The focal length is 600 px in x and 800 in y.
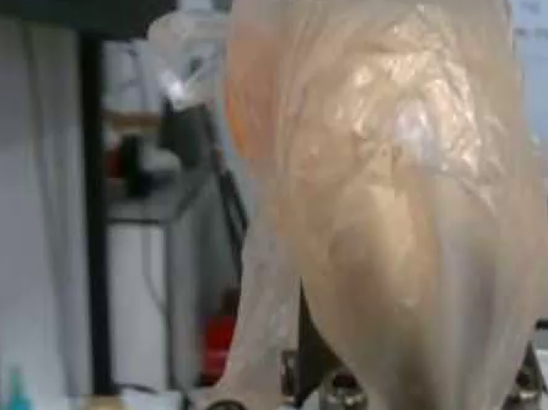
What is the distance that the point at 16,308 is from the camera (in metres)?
1.12

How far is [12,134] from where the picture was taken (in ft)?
3.62

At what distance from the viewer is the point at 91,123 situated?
4.207ft

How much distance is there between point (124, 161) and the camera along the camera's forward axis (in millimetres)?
1958

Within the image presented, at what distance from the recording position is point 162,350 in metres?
1.85

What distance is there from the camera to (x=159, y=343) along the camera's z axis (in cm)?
184.0

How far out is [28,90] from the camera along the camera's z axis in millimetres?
1160

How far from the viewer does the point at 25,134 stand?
114.9 centimetres
